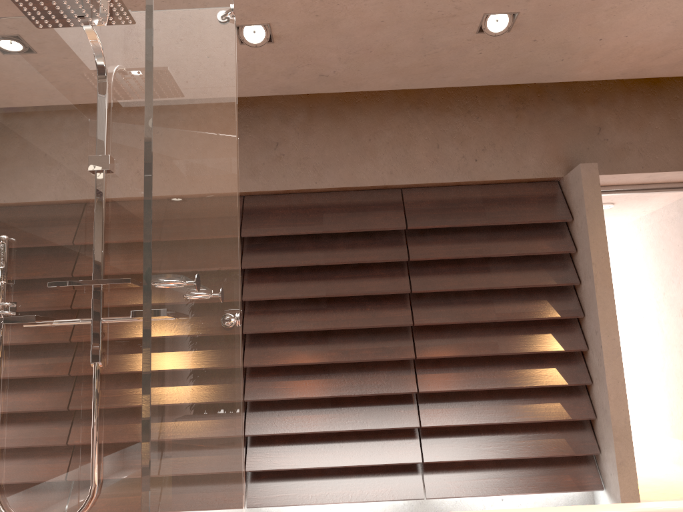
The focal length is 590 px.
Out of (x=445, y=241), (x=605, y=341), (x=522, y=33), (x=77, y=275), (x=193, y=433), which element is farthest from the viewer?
(x=445, y=241)

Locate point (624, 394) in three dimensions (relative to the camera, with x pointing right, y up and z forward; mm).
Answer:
(1506, -736, 3147)

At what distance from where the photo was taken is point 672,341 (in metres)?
3.72

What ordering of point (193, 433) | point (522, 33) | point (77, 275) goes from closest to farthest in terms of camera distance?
point (193, 433), point (77, 275), point (522, 33)

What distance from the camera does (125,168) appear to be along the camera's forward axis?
196cm

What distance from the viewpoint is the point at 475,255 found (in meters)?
3.45

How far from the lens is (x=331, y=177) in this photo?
3.62 metres

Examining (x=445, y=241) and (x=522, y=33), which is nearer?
(x=522, y=33)

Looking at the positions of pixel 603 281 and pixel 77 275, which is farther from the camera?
pixel 603 281

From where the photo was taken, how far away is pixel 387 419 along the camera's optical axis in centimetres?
332

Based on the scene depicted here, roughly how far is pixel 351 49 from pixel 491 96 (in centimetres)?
115

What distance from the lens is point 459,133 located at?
144 inches

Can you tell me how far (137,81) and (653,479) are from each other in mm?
3597

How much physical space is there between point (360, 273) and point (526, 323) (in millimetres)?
1019

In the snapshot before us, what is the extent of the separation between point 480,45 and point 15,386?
2.54 meters

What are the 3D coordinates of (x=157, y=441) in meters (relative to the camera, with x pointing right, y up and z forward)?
(-0.31, -0.31, 1.00)

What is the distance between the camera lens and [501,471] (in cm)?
330

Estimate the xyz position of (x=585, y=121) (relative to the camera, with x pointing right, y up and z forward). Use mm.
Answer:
(1517, 834, 3671)

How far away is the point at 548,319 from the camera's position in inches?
134

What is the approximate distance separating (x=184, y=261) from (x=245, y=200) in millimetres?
2473

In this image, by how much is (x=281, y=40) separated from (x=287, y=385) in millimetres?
1850

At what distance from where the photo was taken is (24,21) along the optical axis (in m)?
2.06

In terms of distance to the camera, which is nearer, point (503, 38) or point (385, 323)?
point (503, 38)
